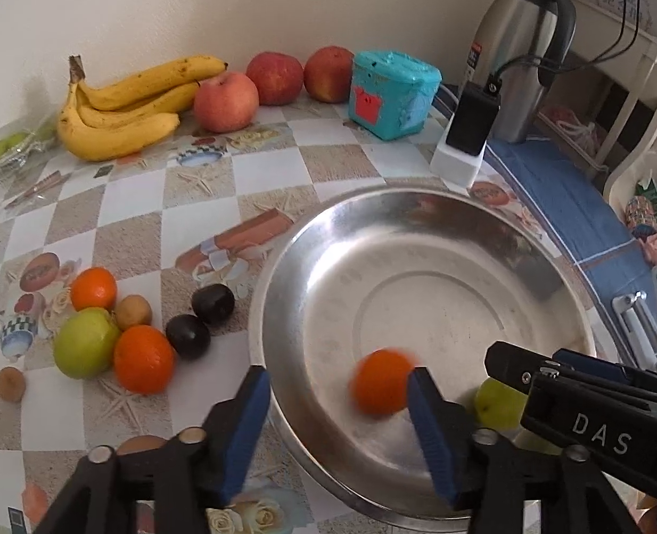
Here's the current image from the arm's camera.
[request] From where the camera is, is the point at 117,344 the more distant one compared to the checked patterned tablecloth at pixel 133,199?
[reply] Nope
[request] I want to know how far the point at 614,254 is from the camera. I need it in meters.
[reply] Looks like 0.280 m.
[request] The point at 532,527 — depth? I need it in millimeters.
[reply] The point at 532,527 sits about 124 mm away.
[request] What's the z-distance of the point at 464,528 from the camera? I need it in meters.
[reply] Depth: 0.107 m.
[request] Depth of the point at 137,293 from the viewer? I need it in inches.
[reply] The camera is 8.0 in from the point at 137,293.
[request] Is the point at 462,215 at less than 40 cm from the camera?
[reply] Yep
